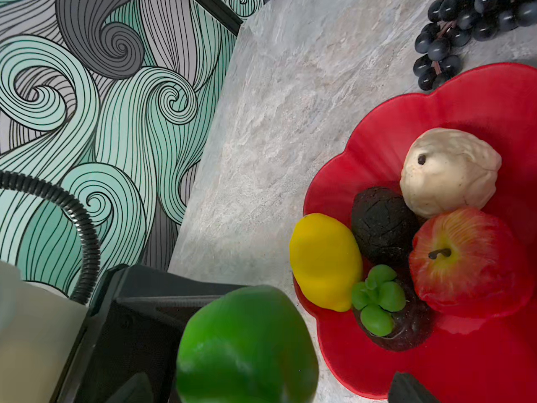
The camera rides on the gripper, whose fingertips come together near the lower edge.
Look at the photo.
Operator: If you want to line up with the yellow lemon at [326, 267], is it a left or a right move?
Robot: Pretty sure it's right.
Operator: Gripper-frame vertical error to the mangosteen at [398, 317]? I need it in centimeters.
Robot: For the arm to point straight at the mangosteen at [398, 317], its up/down shift in gripper coordinates is 6.1 centimeters down.
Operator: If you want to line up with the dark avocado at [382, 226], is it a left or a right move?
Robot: Pretty sure it's right.
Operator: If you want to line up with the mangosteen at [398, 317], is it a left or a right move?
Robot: Pretty sure it's right.
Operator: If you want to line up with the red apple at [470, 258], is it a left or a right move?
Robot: Pretty sure it's right.
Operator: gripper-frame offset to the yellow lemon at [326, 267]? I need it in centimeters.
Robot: Shift 5.2 centimeters right, 5.2 centimeters down and 14.6 centimeters forward.
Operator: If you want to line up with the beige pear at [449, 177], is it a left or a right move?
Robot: Pretty sure it's right.
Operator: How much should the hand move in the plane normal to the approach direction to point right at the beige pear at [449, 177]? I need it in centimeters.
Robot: The in-plane displacement from the gripper axis to the beige pear at [449, 177] amounts to 12.3 centimeters right and 3.1 centimeters up.
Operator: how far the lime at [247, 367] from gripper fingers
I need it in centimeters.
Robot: I'd put it at 2.2 centimeters.
